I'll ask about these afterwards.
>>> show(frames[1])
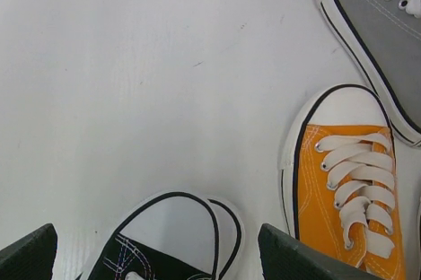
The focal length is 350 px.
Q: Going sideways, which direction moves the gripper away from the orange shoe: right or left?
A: left
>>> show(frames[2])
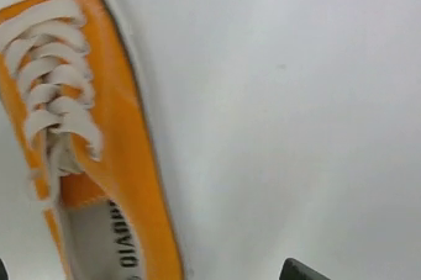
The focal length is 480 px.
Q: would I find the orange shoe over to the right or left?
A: left
